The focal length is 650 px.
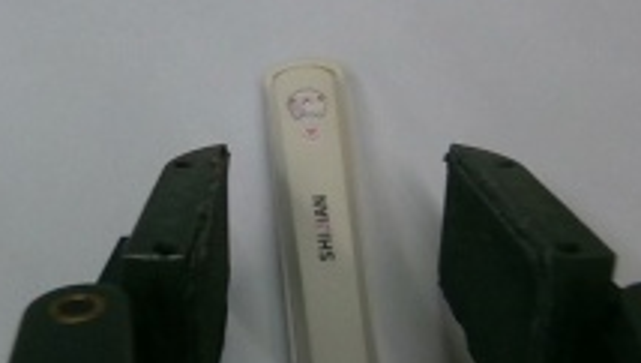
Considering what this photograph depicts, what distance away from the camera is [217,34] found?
0.436 feet

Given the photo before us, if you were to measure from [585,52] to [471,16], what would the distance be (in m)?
0.023

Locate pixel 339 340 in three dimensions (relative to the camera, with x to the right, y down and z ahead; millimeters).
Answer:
(3, 23, 95)

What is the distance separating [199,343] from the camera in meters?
0.072

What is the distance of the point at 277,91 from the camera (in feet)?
0.385

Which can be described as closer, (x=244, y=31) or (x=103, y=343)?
(x=103, y=343)

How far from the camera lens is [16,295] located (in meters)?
0.111

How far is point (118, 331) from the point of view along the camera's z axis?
0.062 m

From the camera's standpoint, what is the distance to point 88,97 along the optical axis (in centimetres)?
12.7

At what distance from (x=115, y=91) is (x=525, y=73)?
8.1 cm

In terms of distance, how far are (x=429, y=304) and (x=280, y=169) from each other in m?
0.034

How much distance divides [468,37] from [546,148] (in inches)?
1.09

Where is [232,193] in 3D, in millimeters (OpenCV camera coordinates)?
(-16, 2, 119)

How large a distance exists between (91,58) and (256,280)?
5.8 centimetres

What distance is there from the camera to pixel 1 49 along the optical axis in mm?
131

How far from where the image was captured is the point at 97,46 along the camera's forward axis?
132mm

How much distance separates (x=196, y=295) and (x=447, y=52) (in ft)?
0.267

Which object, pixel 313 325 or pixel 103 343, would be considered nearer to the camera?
pixel 103 343

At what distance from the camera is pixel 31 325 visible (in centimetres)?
6.2

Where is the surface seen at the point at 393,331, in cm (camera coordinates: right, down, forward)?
(1.2, 2.5, 10.9)

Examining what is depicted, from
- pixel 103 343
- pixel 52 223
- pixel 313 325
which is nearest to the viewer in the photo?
pixel 103 343

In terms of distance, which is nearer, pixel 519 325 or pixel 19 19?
pixel 519 325

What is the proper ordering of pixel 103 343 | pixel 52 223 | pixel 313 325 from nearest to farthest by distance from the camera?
1. pixel 103 343
2. pixel 313 325
3. pixel 52 223
